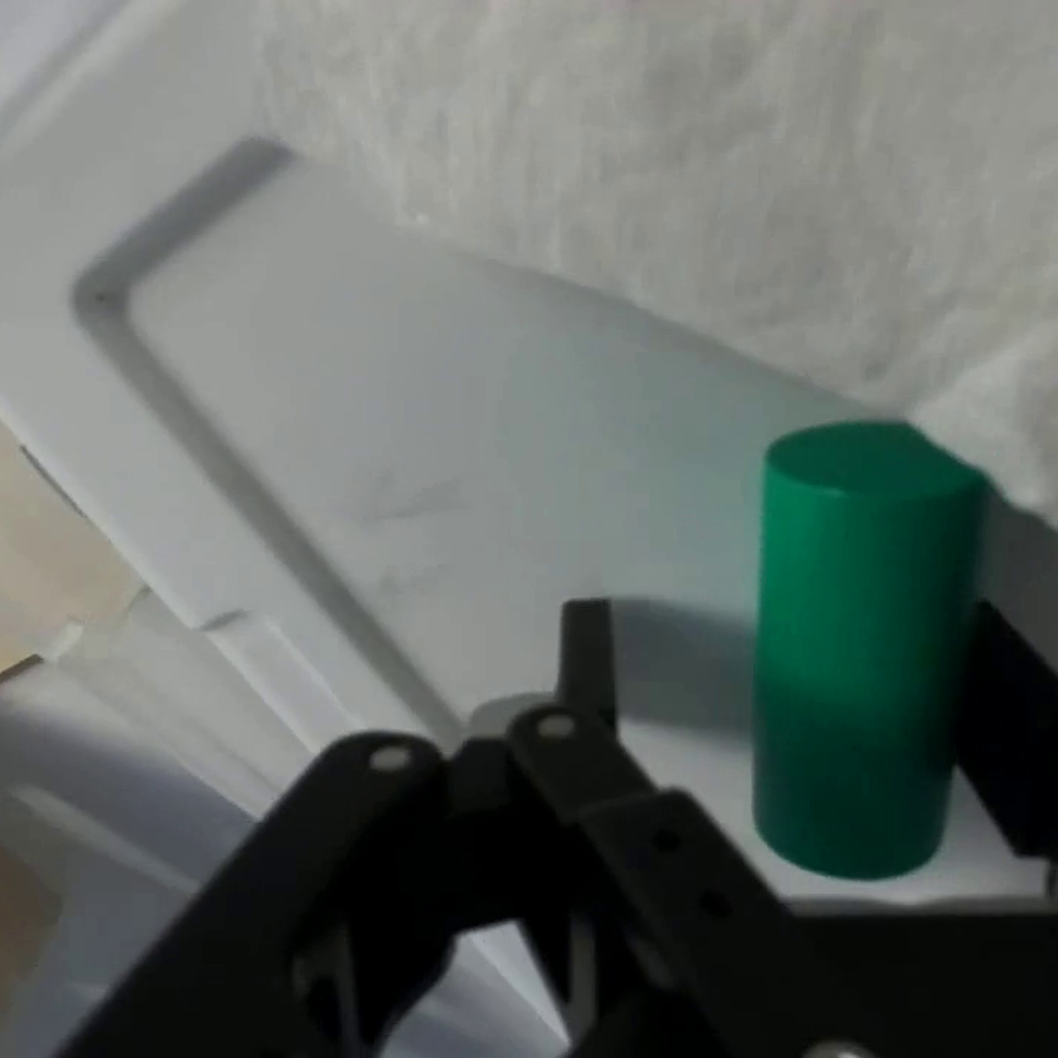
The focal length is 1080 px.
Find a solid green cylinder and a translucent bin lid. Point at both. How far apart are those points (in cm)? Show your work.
Solid green cylinder: at (872, 647), depth ≈ 13.7 cm
Translucent bin lid: at (344, 443), depth ≈ 15.4 cm
Offset in the image plane ≈ 7.6 cm
Depth offset = 15.4 - 13.7 = 1.7 cm
Total distance = sqrt(offset in the image plane^2 + depth offset^2) = sqrt(7.6^2 + 1.7^2) = 7.8 cm
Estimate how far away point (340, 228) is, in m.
0.138
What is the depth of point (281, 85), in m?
0.105
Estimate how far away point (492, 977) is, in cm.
39.4
